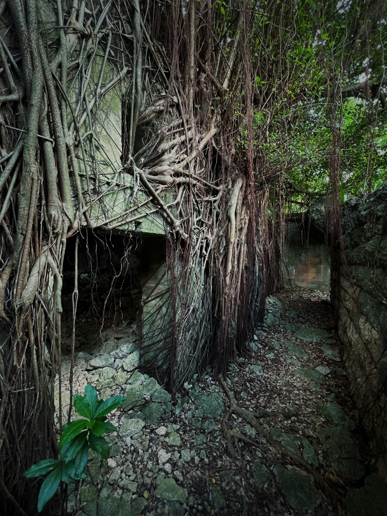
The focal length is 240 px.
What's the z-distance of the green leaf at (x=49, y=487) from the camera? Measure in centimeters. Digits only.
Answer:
71.3
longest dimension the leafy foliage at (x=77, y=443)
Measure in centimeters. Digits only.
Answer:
44.6
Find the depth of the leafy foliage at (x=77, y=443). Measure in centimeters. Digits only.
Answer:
77.5
